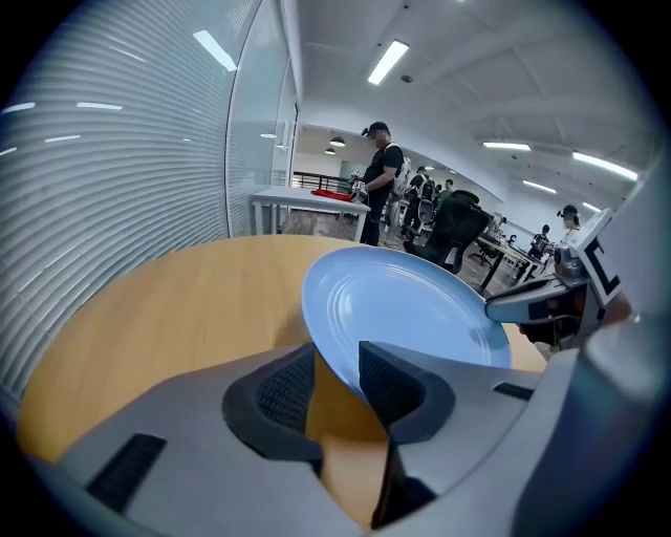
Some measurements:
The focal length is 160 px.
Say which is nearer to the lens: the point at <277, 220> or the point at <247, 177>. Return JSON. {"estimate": "point at <247, 177>"}
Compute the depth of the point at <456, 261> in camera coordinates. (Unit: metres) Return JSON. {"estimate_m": 1.30}
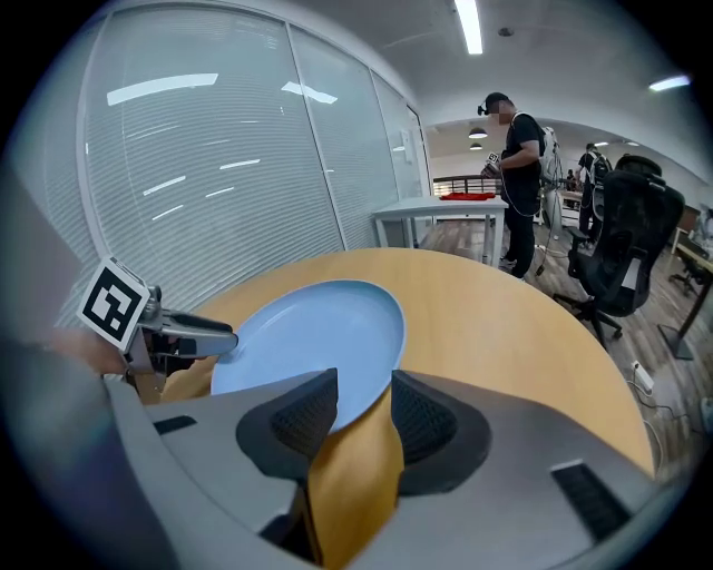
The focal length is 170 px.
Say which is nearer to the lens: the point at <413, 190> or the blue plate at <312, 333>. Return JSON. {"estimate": "blue plate at <312, 333>"}
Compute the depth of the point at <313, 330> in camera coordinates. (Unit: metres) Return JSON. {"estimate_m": 0.24}
